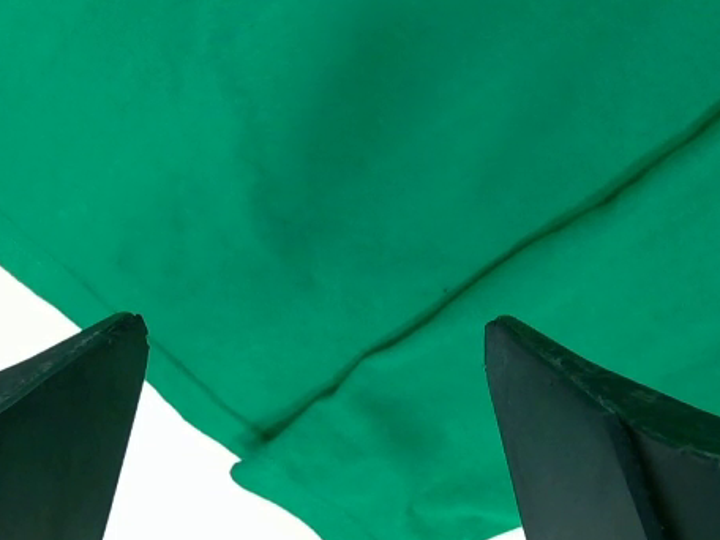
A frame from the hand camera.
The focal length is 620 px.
the spot at (157, 128) or the spot at (296, 496) nearer camera = the spot at (157, 128)
straight-line distance the spot at (575, 308) to the spot at (379, 491) = 10.4 cm
proximity winner the spot at (387, 210) vs the spot at (379, 491) = the spot at (387, 210)
3D distance between the spot at (296, 496) and the spot at (225, 422) = 4.1 cm
the spot at (387, 210) / the spot at (157, 128) distance = 8.1 cm
the spot at (225, 422) camera depth = 25.5 cm
